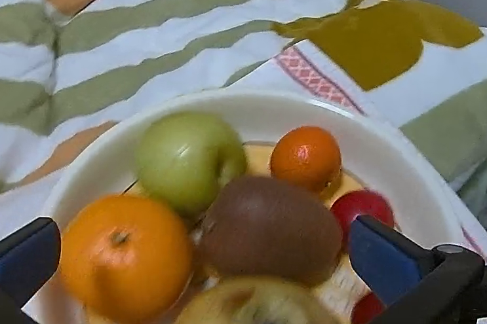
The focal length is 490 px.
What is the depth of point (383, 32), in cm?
48.8
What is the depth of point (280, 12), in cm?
66.3
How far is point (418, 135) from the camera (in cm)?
43.4
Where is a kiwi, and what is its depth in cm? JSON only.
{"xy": [263, 227], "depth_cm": 19.3}
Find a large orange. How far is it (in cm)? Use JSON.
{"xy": [125, 262], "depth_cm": 18.9}
